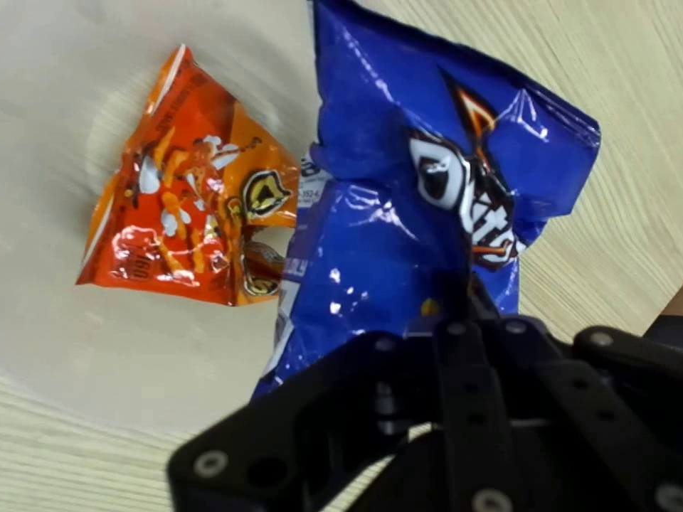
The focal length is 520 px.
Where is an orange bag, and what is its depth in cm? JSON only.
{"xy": [188, 207], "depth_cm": 23.5}
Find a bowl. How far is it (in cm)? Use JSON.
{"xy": [9, 321], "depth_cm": 26.4}
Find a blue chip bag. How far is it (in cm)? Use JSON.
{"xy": [386, 234], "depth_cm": 15.5}
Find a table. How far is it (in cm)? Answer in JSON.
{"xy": [657, 142], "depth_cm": 44.9}
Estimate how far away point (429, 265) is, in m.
0.16
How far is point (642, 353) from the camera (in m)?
0.12
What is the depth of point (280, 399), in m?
0.10
